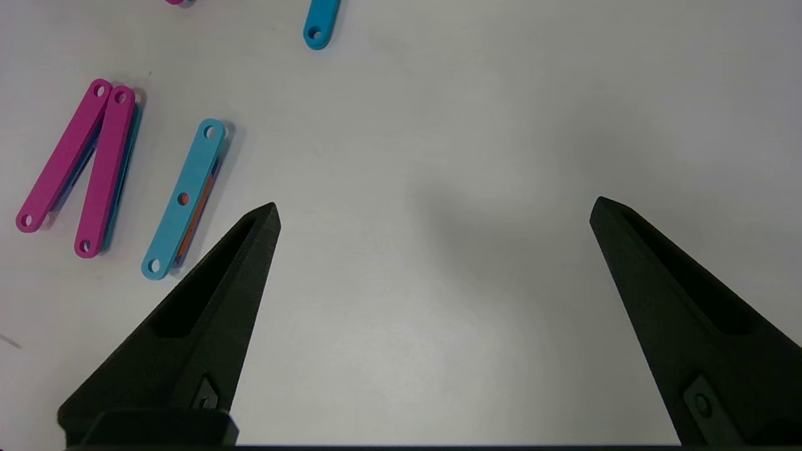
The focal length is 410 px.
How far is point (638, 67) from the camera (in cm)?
24.8
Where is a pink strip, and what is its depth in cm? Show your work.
Location: (65, 157)
Opposite edges: (23, 232), (108, 82)
Apparent size = sqrt((108 - 23)^2 + (232 - 82)^2) = 172 px
Actual size ≈ 12.9 cm
Distance = focal length * actual size / apparent size = 410 * 12.9 / 172 = 30.8 cm
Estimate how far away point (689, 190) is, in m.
0.235
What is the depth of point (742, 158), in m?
0.232
